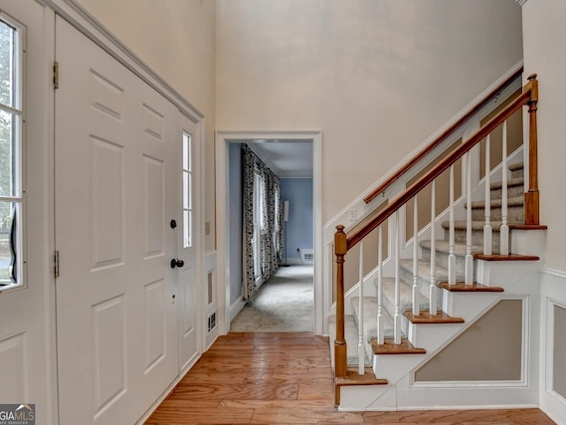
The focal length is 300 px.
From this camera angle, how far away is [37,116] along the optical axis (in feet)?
3.73

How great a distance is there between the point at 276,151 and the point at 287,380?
3.74m

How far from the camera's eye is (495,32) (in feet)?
9.11

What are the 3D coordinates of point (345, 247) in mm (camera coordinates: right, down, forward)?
(378, 209, 1762)

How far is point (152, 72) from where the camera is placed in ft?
5.99

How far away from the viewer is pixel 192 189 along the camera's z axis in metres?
2.49

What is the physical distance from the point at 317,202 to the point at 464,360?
64.6 inches

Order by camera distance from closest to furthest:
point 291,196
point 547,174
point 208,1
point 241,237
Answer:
point 547,174, point 208,1, point 241,237, point 291,196

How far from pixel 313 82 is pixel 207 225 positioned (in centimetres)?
170

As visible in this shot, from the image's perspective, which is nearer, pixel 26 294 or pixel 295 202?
pixel 26 294

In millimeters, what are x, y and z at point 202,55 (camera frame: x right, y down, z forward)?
(-702, -1376, 2605)

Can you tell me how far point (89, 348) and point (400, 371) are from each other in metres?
1.69

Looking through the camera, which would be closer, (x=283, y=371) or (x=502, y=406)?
(x=502, y=406)

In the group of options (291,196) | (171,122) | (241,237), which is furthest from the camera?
(291,196)

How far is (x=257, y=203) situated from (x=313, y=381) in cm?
334

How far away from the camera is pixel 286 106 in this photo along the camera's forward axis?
287 cm

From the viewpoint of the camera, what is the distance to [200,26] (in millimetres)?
2558

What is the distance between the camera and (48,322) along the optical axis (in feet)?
3.84

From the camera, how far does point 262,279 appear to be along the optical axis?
5.06 metres

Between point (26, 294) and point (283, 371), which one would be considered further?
point (283, 371)

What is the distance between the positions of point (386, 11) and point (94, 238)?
122 inches

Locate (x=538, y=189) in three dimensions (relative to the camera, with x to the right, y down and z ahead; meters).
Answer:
(1.56, -0.14, 1.76)

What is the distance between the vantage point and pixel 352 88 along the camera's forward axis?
282cm
